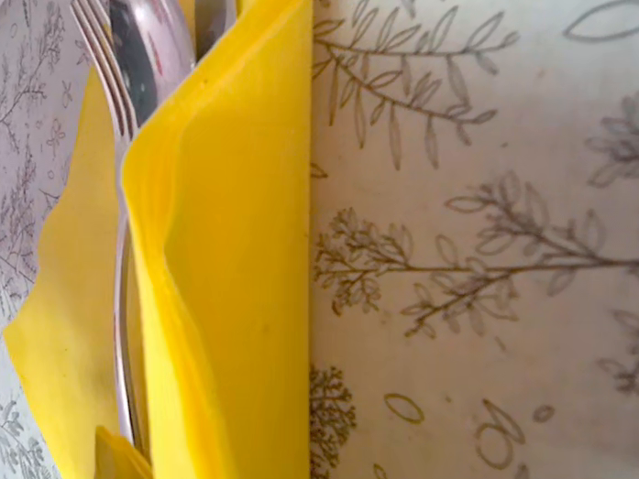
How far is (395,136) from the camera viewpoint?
0.113m

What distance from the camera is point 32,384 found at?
23.5 cm

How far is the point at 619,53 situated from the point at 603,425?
4.5 cm

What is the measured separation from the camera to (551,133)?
9.5 cm

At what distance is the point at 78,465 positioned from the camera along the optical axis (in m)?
0.215

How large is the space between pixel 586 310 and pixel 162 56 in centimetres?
10.3

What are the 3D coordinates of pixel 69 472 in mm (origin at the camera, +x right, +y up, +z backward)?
(-96, -84, -220)

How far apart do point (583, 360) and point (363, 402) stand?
4.0 cm

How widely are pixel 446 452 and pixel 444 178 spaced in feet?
0.138

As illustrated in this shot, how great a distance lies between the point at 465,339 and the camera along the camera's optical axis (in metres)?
0.105

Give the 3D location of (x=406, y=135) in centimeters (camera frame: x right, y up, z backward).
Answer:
(1.3, 1.7, -11.1)

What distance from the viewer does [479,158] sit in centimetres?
10.2

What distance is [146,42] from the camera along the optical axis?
14.8 cm

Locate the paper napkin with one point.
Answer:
[225, 304]

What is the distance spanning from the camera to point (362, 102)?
117 mm
